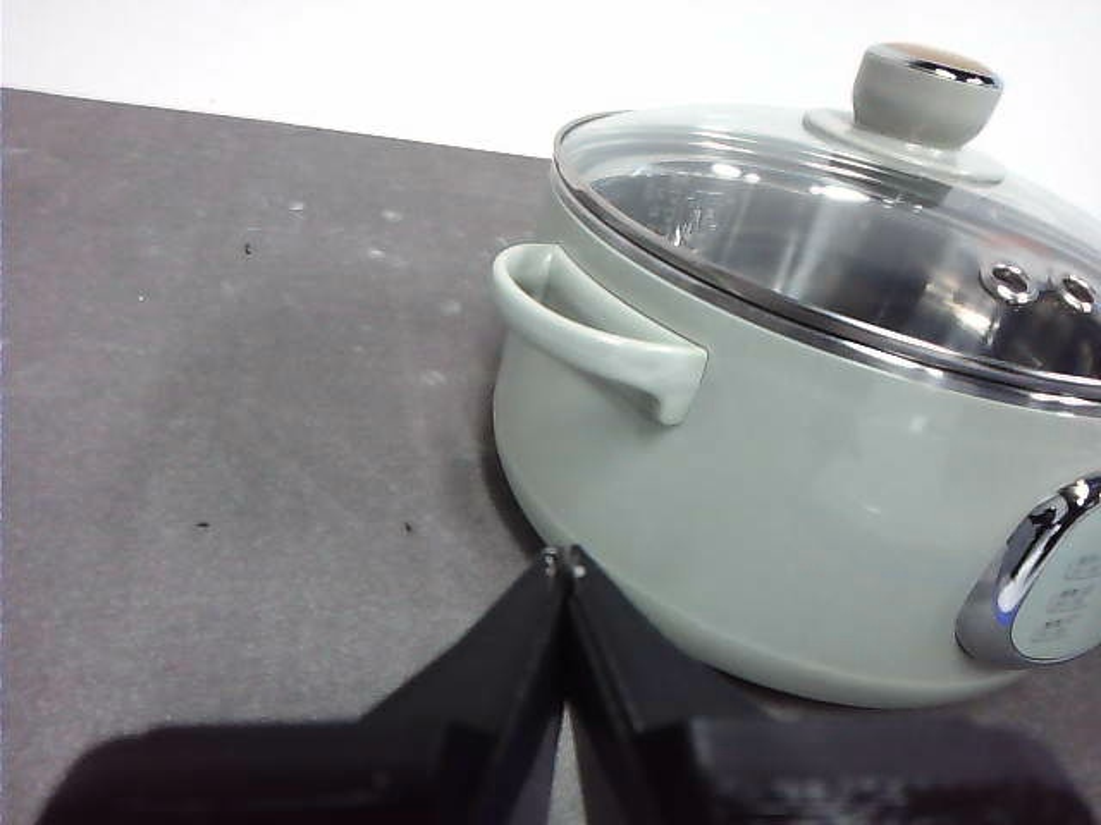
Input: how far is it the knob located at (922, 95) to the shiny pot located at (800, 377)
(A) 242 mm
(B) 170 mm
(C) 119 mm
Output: C
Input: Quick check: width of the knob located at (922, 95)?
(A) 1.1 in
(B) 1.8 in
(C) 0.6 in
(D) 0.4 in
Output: B
